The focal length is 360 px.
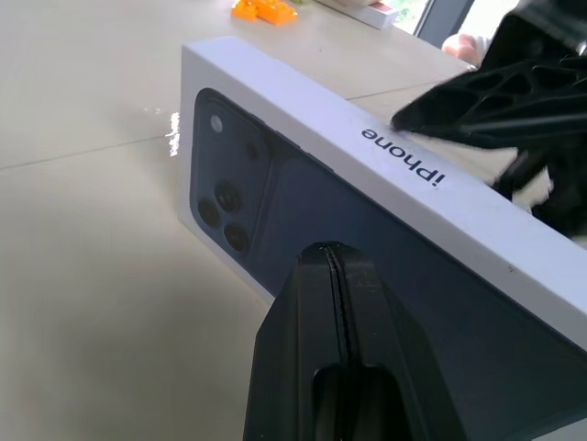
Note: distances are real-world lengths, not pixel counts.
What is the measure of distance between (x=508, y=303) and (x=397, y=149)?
0.178 ft

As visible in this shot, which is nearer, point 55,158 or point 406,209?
point 406,209

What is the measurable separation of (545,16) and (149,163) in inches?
7.99

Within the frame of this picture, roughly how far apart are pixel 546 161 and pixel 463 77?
2.13 inches

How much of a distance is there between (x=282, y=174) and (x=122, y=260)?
89 mm

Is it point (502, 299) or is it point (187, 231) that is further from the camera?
point (187, 231)

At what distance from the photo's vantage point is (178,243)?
7.02 inches

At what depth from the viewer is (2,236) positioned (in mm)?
155

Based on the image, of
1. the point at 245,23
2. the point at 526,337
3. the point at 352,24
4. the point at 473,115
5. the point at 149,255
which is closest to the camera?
the point at 526,337

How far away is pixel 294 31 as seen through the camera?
0.472 m

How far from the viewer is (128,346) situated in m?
0.137

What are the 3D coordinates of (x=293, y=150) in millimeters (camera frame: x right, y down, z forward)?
(0, -24, 119)

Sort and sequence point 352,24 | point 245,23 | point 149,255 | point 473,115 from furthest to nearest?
point 352,24 > point 245,23 > point 149,255 > point 473,115

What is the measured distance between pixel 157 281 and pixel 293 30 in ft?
1.381

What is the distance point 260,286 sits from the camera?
167 mm

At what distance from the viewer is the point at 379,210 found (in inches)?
4.31

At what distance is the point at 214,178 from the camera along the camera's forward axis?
156mm

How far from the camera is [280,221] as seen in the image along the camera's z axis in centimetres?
13.6

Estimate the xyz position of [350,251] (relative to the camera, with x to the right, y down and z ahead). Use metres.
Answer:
(0.014, 0.007, 0.087)

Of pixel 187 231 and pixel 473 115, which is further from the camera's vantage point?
pixel 187 231

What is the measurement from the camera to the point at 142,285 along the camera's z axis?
6.17 inches

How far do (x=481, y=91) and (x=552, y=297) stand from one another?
0.229 ft

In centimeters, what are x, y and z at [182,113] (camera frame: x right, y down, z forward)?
(-4.6, -4.5, 15.0)
